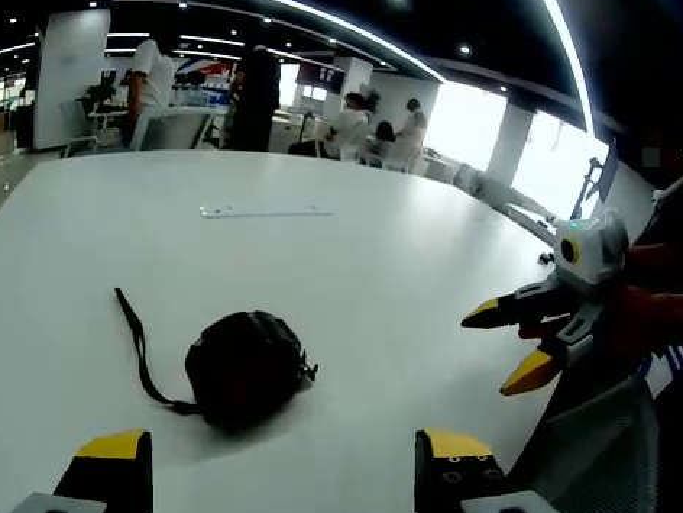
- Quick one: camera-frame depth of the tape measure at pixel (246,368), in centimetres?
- Somewhere near 18.8 centimetres.
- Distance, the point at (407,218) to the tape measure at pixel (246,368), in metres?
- 0.661 metres
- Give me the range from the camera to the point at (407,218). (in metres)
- 0.781 metres.
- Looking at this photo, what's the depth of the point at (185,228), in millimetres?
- Depth: 449 millimetres.
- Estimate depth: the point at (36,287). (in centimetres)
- The camera is 23.6 centimetres from the point at (36,287).
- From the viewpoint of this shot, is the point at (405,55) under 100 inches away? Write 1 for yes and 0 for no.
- 0
